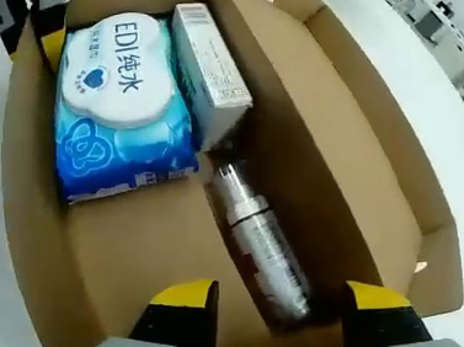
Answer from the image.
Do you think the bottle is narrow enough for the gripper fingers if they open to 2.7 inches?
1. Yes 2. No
1. Yes
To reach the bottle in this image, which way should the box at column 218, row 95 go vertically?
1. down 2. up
1. down
